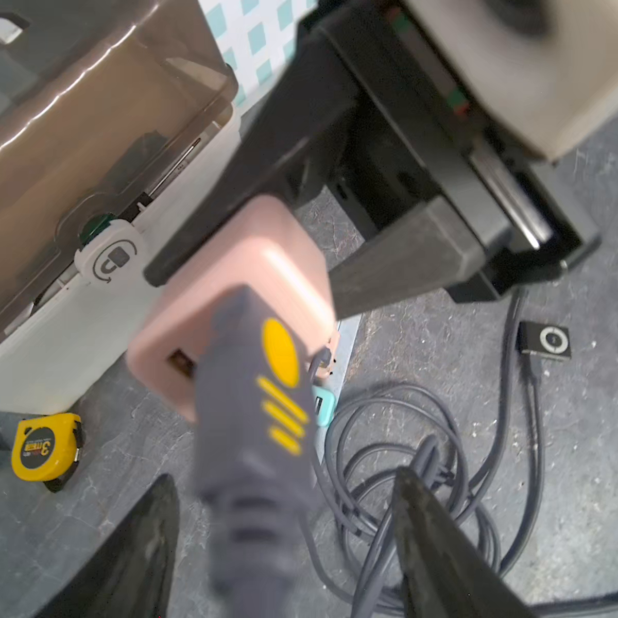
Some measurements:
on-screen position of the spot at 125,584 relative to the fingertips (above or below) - Below.
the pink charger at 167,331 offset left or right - Left: 2.2 cm.
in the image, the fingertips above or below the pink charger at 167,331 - Below.
